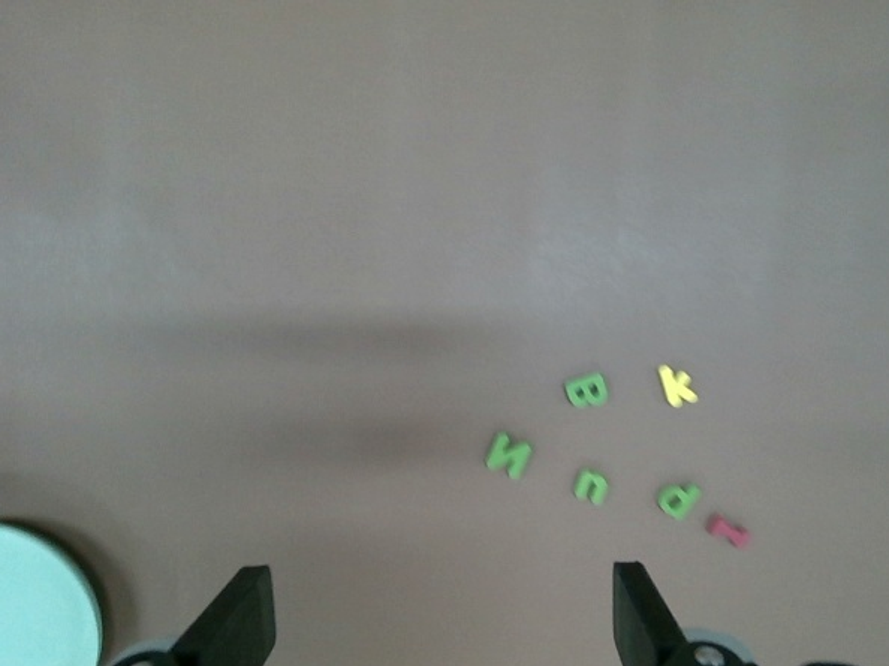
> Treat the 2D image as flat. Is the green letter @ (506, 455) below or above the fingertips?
above
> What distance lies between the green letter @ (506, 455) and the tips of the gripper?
330 mm
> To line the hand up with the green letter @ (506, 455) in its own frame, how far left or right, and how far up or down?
right 35 mm, down 58 mm
